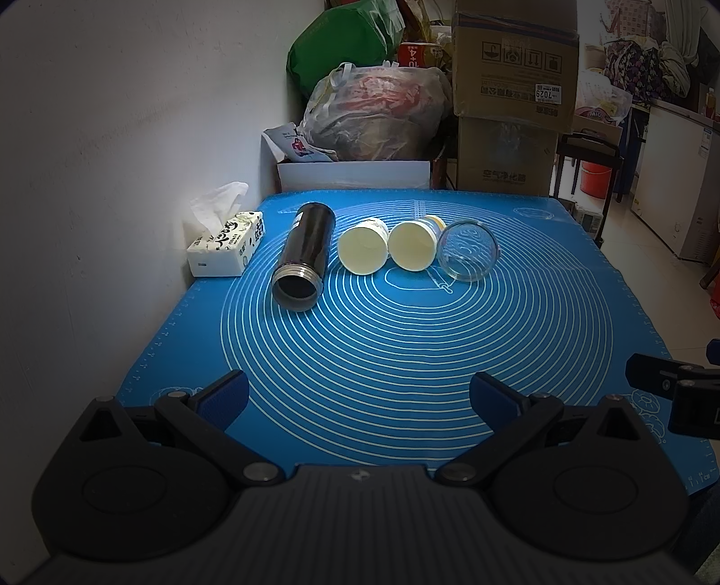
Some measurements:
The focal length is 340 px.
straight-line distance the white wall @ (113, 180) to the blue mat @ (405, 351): 0.41 metres
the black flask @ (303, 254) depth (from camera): 0.41 metres
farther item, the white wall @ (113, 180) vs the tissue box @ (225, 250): The tissue box
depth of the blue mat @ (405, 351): 0.35 metres
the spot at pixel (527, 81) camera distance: 0.52 metres
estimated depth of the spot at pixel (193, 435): 0.07 metres
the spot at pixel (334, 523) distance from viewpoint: 0.05 metres
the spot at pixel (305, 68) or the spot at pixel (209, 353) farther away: The spot at pixel (305, 68)
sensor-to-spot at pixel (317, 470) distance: 0.06 metres
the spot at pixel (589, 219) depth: 0.76 metres
